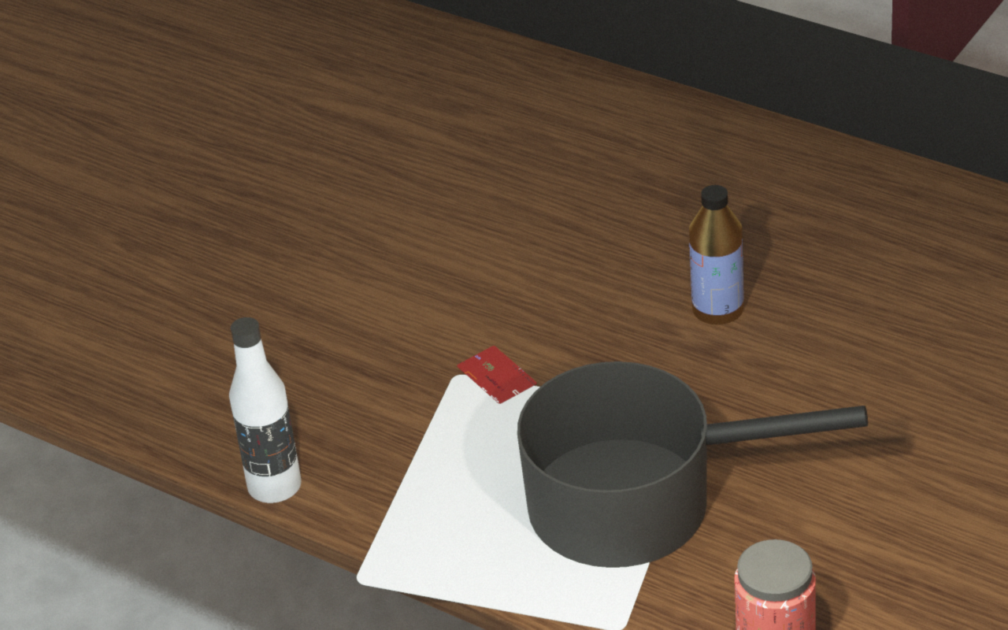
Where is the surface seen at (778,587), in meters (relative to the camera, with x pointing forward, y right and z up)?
(2.567, 0.269, -0.267)

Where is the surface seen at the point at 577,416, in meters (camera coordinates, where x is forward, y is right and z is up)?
(2.869, 0.081, -0.112)

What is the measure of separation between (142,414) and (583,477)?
523 mm

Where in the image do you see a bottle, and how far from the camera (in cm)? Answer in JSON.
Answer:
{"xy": [716, 260], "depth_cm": 297.7}

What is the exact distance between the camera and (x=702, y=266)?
2.989 m

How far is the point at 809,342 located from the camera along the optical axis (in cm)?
300.4

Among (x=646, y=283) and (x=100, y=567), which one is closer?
(x=646, y=283)

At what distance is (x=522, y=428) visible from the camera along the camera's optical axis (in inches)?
109.57

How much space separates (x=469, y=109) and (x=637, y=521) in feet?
2.793

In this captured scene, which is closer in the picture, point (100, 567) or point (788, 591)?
point (788, 591)

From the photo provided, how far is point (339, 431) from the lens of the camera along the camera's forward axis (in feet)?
9.686

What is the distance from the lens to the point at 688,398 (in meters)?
2.798

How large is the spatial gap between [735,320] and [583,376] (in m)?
0.282

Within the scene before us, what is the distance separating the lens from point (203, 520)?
3891mm

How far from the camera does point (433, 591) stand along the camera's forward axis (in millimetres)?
2754

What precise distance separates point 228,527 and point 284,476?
104.4 centimetres

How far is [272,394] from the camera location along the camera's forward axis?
2786mm

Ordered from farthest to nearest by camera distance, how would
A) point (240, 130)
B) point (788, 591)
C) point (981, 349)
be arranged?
point (240, 130) → point (981, 349) → point (788, 591)
